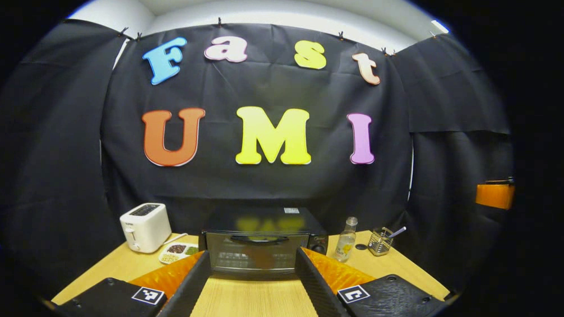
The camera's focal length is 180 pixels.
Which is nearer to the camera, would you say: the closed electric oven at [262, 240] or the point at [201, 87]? the closed electric oven at [262, 240]
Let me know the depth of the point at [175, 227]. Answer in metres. 0.616 m
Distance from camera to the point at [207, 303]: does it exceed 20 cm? yep
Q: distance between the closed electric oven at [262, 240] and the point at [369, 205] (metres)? 0.665 m
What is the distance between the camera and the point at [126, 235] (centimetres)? 36.8 cm
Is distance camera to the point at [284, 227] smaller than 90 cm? yep
